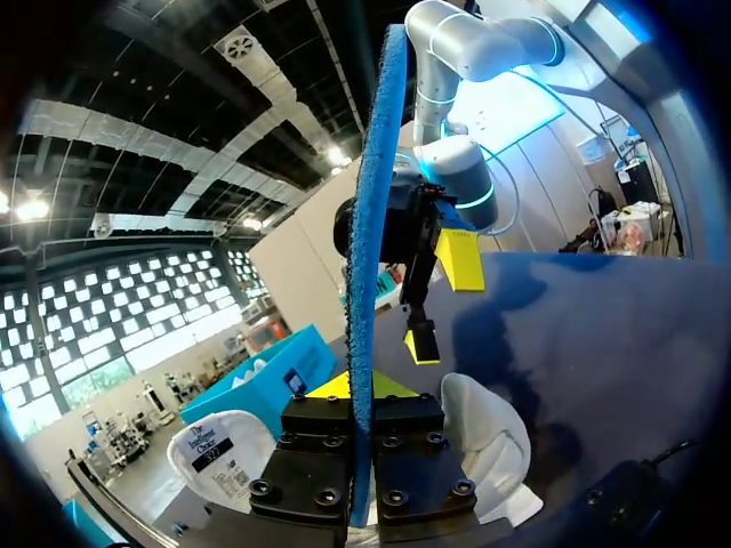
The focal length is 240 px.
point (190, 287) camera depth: 6691 mm
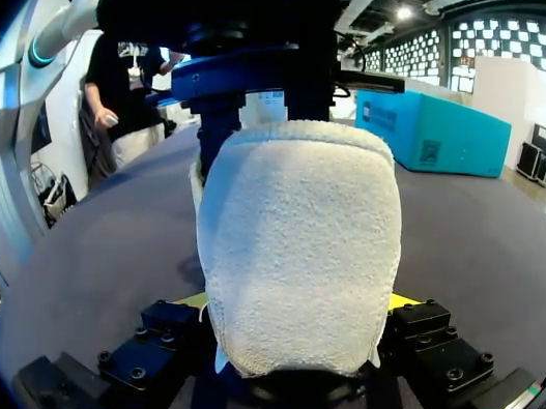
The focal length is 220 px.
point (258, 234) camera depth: 55 mm
